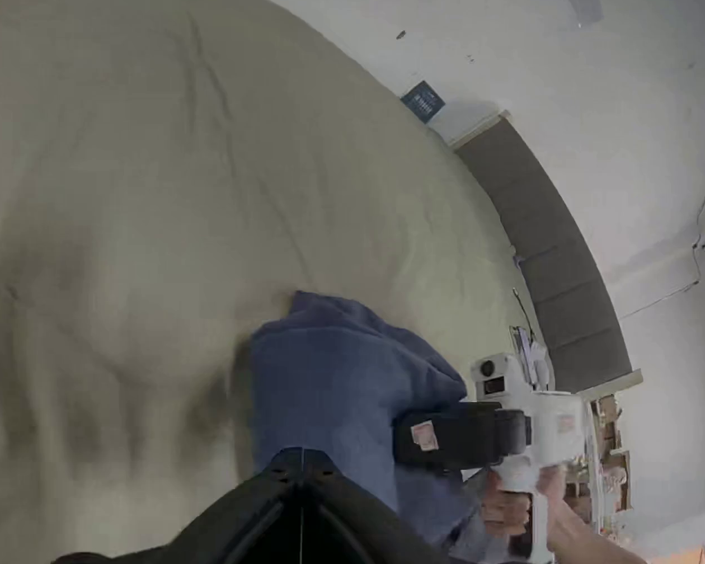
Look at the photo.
**Question:** Guess how far the surface at (415, 177) is from the lens.
**Answer:** The surface at (415, 177) has a depth from the camera of 58.9 centimeters.

**Question:** Guess how far the surface at (436, 209) is from the lens.
**Answer:** The surface at (436, 209) has a depth from the camera of 60.0 centimeters.

**Question:** Guess how far the surface at (131, 447) is from the lens.
**Answer:** The surface at (131, 447) has a depth from the camera of 10.1 centimeters.

**Question:** Guess how far the surface at (268, 255) is from the lens.
**Answer:** The surface at (268, 255) has a depth from the camera of 21.2 centimeters.

